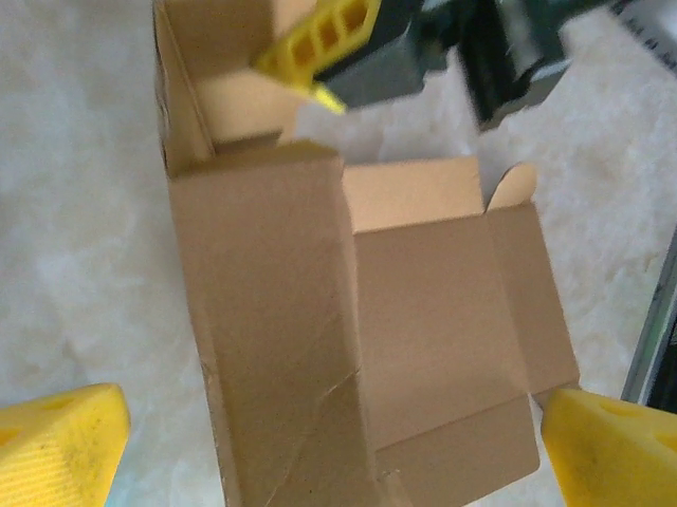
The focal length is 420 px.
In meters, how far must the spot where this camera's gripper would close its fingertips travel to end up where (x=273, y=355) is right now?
0.025

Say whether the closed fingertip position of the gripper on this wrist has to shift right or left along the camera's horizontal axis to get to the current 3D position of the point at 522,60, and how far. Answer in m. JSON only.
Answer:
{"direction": "right", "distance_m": 0.054}

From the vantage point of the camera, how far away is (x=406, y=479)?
272mm

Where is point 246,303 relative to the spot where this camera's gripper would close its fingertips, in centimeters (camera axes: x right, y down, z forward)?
(-2.3, -2.2, 1.7)

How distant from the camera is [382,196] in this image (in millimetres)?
290

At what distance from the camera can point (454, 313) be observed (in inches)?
11.96

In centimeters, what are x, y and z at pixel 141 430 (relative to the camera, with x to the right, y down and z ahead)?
(-10.6, 9.7, 23.0)

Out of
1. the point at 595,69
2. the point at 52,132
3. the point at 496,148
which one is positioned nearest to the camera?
the point at 52,132

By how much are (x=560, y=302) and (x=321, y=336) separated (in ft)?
0.956

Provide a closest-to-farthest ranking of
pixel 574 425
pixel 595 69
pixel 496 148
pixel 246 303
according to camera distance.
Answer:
pixel 574 425
pixel 246 303
pixel 496 148
pixel 595 69

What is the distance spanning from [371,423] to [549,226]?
0.717 ft

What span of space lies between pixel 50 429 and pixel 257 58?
141 millimetres

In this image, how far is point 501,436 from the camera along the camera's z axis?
0.299 meters

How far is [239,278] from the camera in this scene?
0.362 feet

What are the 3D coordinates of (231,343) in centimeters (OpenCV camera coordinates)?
(-2.6, 2.3, 11.0)

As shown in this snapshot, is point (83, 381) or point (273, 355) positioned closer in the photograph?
point (273, 355)

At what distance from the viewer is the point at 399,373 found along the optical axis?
28.3 cm

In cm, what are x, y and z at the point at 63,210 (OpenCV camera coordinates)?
(-15.3, -2.6, 23.5)

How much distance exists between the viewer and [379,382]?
27.8 centimetres

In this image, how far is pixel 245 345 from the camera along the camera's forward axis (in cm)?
11.0

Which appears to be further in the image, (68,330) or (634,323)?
(634,323)

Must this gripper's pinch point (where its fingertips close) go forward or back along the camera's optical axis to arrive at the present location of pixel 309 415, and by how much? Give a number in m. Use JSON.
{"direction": "forward", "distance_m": 0.019}

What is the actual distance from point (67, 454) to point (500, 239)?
0.316 meters

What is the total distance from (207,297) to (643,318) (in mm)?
401

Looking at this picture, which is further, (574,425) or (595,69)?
(595,69)

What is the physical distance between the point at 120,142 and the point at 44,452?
0.735 feet

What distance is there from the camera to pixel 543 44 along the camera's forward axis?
114mm
